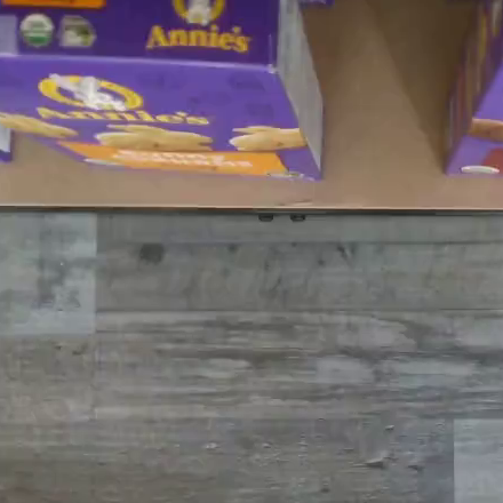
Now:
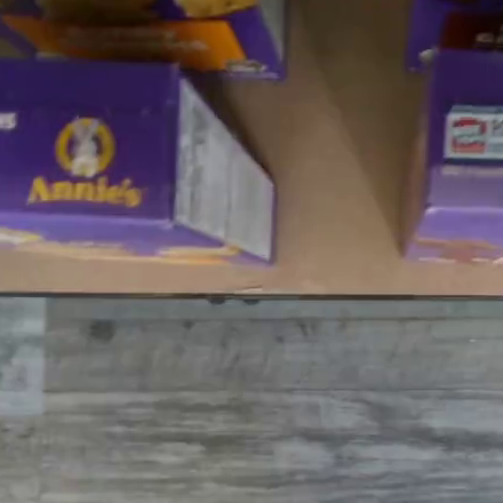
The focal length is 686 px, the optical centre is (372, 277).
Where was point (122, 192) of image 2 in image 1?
[233, 39]
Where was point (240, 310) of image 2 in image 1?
[284, 233]
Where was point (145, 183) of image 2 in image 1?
[252, 32]
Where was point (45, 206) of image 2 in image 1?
[162, 52]
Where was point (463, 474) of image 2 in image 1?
[496, 389]
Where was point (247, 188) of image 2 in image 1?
[310, 85]
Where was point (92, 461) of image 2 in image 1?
[143, 376]
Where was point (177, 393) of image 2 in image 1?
[224, 313]
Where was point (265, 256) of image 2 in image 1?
[318, 168]
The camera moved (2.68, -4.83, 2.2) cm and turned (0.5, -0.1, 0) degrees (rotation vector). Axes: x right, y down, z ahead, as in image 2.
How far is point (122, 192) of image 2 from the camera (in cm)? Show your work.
Match in image 1: (233, 39)
Lens distortion: small
Corrected for the turn = (233, 39) rotated by (-0.5, 0.1, 0) degrees = (235, 46)
Shift in y = 46 - 192 = -146 px
Pixels from centre = 46 - 277 = -231 px
Depth = (focal length * move down - pixels from centre * move ahead) / shift = (686 * (-4.83) - (-231) * 2.2) / (-146) = (-3313.38 - (-508.2)) / (-146) = -2805.18 / (-146) = 19.2 cm
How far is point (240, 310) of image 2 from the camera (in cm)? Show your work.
Match in image 1: (284, 233)
Lens distortion: small
Corrected for the turn = (284, 233) rotated by (-0.5, 0.1, 0) degrees = (285, 239)
Shift in y = 239 - 310 = -71 px
Pixels from centre = 239 - 277 = -38 px
Depth = (focal length * move down - pixels from centre * move ahead) / shift = (686 * (-4.83) - (-38) * 2.2) / (-71) = (-3313.38 - (-83.6)) / (-71) = -3229.78 / (-71) = 45.5 cm
